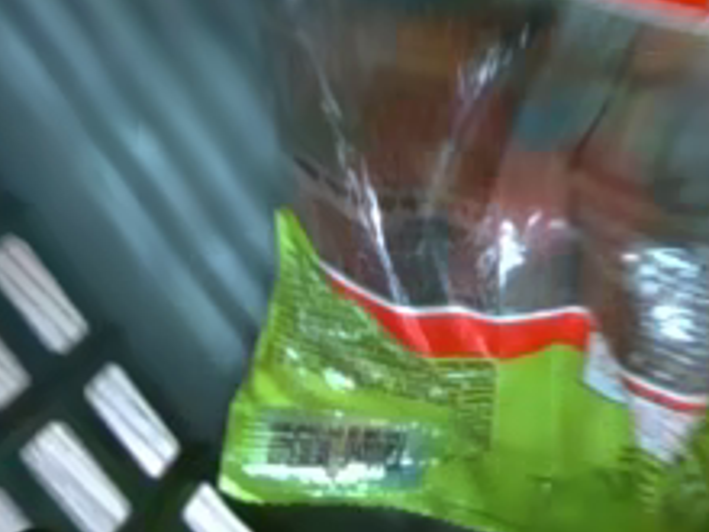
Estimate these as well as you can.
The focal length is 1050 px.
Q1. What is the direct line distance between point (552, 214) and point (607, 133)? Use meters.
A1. The distance from point (552, 214) to point (607, 133) is 0.018 m.

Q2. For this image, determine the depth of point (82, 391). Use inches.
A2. Point (82, 391) lies at roughly 9.5 in from the camera.

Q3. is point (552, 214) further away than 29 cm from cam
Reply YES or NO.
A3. NO

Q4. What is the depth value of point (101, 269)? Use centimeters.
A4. The camera is separated from point (101, 269) by 25.3 cm.

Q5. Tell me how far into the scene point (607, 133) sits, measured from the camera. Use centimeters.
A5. Point (607, 133) sits 17.7 cm from the camera.

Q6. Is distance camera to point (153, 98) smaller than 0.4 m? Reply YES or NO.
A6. YES

